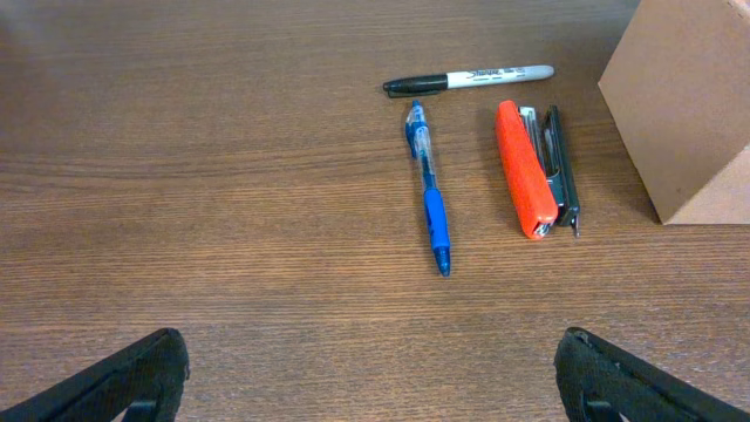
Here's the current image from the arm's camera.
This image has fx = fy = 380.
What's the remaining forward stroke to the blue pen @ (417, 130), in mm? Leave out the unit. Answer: 199
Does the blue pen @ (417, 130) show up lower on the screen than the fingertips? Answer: no
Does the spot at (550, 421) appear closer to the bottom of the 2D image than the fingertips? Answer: yes
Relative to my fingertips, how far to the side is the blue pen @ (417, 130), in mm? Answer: 30 to the right
